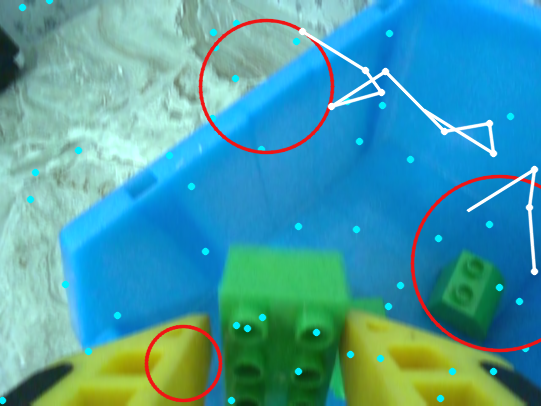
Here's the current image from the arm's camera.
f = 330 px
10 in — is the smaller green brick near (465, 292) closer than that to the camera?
yep
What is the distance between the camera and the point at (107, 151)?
approximately 10.8 in
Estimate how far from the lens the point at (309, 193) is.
approximately 8.3 in
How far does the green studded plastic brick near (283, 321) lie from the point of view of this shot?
approximately 3.2 in
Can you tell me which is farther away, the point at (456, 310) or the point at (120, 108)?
the point at (120, 108)
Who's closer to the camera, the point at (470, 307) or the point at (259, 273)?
the point at (259, 273)
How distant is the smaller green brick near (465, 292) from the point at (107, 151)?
approximately 10.8 in
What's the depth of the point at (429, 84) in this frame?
approximately 7.3 in
